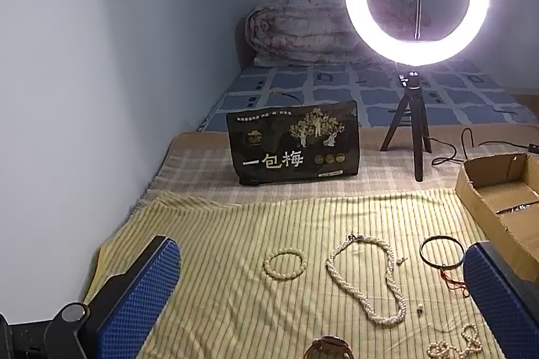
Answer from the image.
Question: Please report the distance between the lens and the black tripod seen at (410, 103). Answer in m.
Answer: 0.627 m

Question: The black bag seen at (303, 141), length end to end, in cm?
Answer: 23.4 cm

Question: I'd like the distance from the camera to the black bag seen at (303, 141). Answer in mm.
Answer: 620 mm

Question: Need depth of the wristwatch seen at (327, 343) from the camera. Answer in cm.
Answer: 34.1 cm

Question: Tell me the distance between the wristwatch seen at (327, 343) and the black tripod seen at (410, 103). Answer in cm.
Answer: 44.7 cm

